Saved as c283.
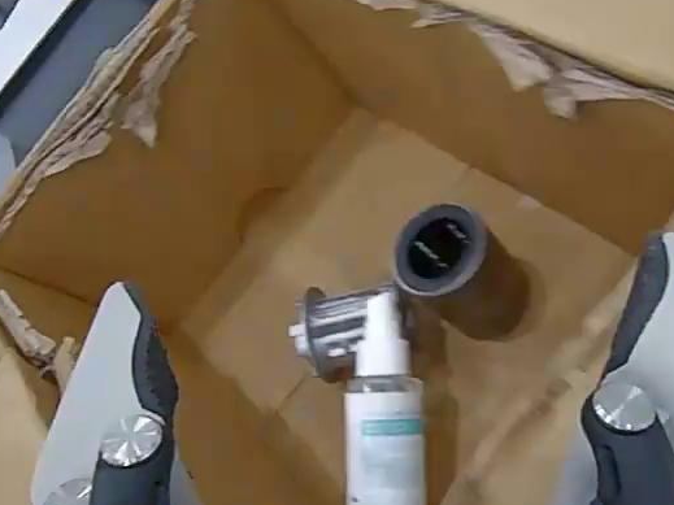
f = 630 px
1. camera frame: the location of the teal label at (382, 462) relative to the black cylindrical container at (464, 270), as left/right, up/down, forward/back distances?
left 39 millimeters, down 93 millimeters and forward 9 millimeters
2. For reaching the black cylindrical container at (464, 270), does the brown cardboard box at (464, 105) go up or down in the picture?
down
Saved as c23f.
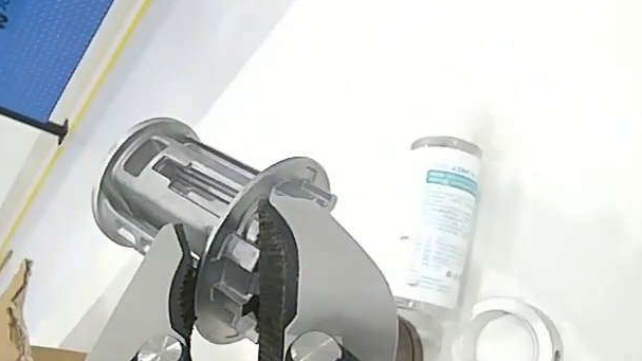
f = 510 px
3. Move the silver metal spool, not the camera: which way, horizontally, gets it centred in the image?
right
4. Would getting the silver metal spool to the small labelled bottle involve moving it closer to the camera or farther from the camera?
farther
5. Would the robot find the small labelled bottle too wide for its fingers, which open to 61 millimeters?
no
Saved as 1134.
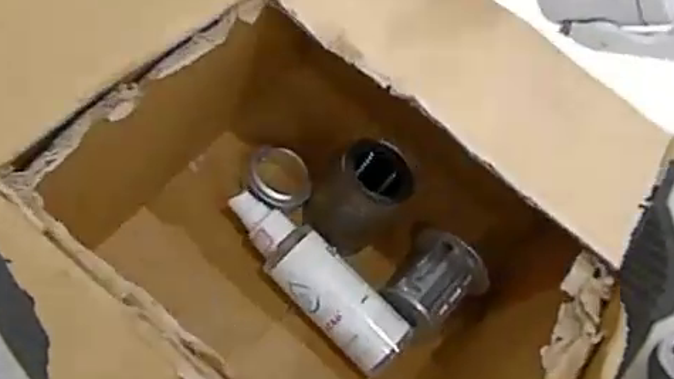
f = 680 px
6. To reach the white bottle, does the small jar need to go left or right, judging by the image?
left
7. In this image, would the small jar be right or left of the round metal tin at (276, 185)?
right
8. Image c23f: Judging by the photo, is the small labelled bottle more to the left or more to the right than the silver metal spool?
right
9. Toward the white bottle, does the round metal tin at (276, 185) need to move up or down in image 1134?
down
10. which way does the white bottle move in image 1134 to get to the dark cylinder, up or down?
up
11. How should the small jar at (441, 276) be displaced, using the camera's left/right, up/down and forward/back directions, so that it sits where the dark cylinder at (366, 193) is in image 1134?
left 50 millimeters, up 55 millimeters and back 30 millimeters
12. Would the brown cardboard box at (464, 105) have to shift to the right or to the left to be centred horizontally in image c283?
left
